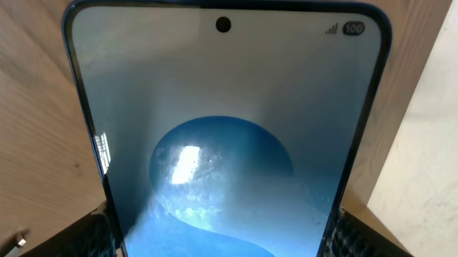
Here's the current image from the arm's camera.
Question: you need to point at the phone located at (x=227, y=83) - up or down in your camera picture? Return JSON.
Answer: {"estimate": "up"}

